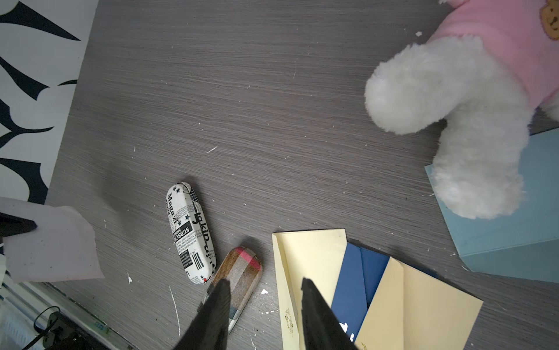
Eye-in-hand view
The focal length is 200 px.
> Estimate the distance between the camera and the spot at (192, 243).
roughly 30.9 centimetres
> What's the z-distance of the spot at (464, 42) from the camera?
roughly 17.6 centimetres
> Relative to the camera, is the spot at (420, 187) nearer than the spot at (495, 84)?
no
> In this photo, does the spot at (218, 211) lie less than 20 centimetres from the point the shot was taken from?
no
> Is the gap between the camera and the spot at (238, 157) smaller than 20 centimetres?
no
